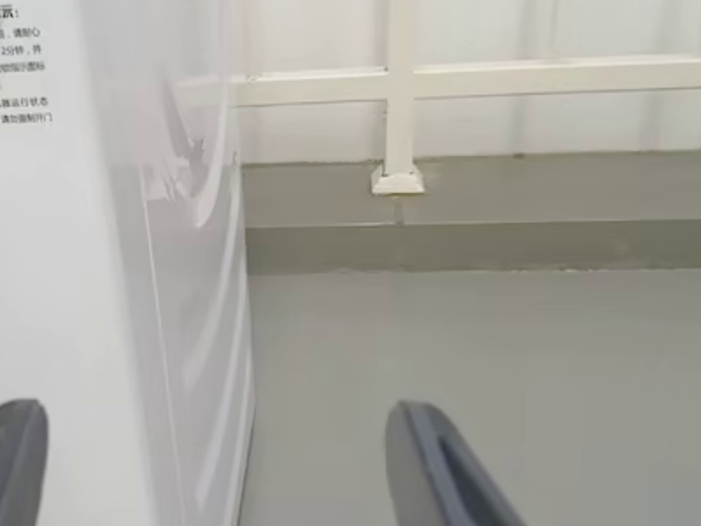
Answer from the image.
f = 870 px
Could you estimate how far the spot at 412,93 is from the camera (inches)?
It's about 44.1in away.
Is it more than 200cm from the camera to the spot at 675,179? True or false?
False
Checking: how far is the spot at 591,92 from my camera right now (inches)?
About 44.7in.
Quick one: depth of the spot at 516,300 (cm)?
I'd say 105.5cm.
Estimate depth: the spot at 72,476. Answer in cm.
It's roughly 39.5cm from the lens.
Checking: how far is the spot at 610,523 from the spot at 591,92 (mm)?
I'd say 586mm.
